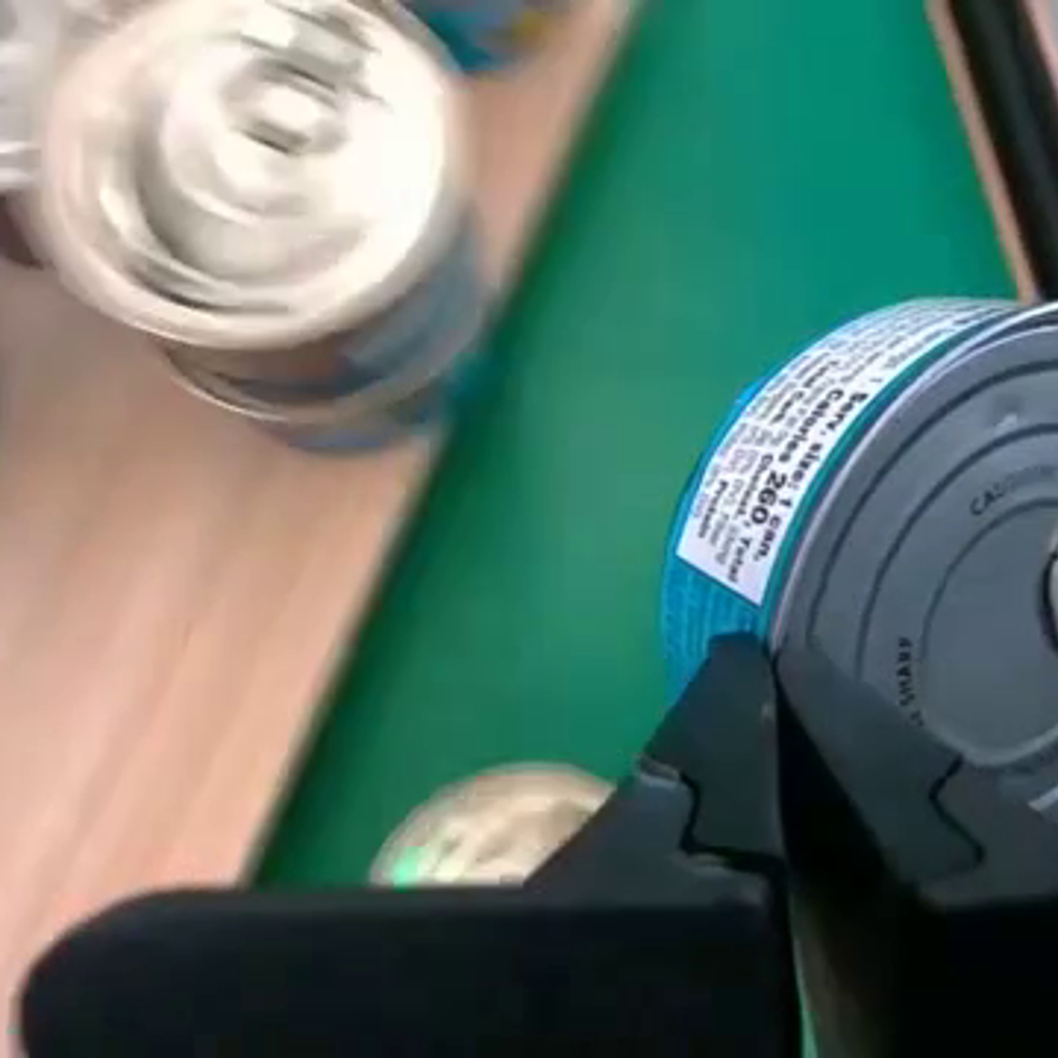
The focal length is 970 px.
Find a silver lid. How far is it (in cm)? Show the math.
Position in the image: (257, 133)
Opposite edges: (42, 174), (465, 174)
Apparent size = 465 - 42 = 423 px
Actual size ≈ 8.3 cm
Depth = focal length * actual size / apparent size = 970 * 8.3 / 423 = 19.0 cm
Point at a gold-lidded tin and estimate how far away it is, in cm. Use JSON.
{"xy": [498, 821], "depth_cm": 25.4}
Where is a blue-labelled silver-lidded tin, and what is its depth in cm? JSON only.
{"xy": [980, 504], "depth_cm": 12.4}
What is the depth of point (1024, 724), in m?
0.14
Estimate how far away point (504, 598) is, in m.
0.31
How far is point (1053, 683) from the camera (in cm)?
13.7
